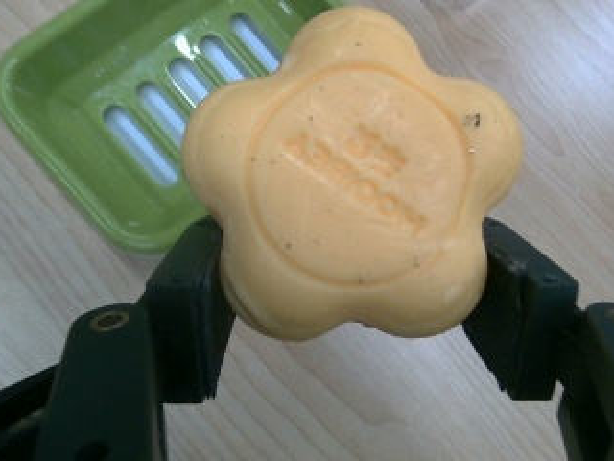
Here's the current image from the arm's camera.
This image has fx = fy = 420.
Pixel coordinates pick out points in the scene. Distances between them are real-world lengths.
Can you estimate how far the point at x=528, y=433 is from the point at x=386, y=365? Around 7.1 cm.
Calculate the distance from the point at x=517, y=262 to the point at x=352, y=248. Straight line: 3.2 cm.
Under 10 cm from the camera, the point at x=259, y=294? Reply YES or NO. YES
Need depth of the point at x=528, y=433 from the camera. The camera is 18.0 cm from the point at x=528, y=433.
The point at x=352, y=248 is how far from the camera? The depth is 6.8 cm.
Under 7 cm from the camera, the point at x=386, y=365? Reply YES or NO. NO
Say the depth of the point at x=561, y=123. I'd estimate 20.0 cm.
